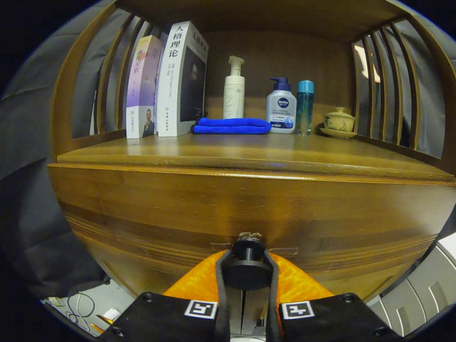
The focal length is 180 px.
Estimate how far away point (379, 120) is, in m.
0.316
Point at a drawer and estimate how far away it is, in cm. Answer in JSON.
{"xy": [248, 214], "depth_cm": 14.0}
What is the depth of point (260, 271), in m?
0.111
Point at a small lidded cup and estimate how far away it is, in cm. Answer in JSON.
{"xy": [339, 121], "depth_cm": 35.0}
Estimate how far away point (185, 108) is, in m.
0.285
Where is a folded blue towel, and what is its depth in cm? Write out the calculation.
Position in the image: (231, 125)
Edges: (193, 125), (270, 126)
Size in the image = sqrt((270 - 193)^2 + (126 - 125)^2) = 77 px
True size: about 13.4 cm
Depth = focal length * true size / size in the image = 180 * 13.4 / 77 = 31.3 cm
